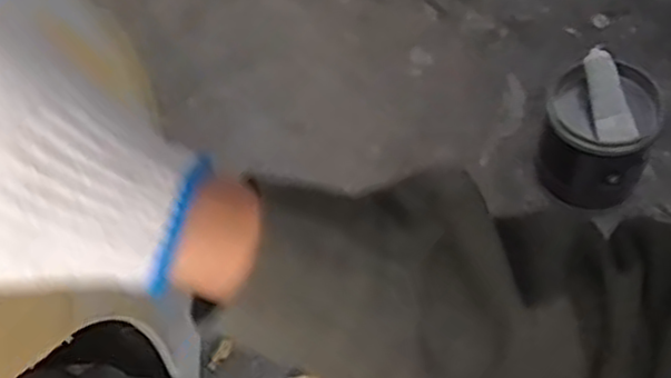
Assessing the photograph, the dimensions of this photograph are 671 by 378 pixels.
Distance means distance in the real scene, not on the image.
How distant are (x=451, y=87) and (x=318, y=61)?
0.710 feet

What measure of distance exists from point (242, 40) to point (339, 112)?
0.23 meters

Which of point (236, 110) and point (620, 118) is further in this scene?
point (236, 110)

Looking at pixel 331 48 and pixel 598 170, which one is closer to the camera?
pixel 598 170

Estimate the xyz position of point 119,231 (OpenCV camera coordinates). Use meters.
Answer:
(-0.065, 0.013, 0.248)

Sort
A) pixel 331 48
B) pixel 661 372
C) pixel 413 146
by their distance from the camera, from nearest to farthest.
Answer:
1. pixel 661 372
2. pixel 413 146
3. pixel 331 48

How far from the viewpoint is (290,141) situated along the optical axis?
1.20 metres

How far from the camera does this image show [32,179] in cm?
24.0

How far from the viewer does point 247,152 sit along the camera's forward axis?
119.5 centimetres

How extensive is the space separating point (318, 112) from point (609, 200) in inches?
17.39

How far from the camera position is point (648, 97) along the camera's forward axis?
101.3 cm

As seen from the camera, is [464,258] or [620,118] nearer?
[464,258]

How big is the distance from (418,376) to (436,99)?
94.6 centimetres

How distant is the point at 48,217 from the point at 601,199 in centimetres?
94.7

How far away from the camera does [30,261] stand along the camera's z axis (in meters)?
0.24

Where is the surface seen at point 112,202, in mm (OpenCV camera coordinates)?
(-67, 4, 248)

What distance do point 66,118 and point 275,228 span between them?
7.4 centimetres

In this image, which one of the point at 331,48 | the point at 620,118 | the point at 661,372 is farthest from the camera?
the point at 331,48

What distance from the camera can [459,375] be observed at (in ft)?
1.02

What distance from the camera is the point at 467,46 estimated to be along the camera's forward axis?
4.164ft

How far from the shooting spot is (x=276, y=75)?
1279mm

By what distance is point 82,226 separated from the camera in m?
0.24

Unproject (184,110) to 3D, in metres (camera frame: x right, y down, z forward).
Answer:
(-0.234, -0.121, 1.270)
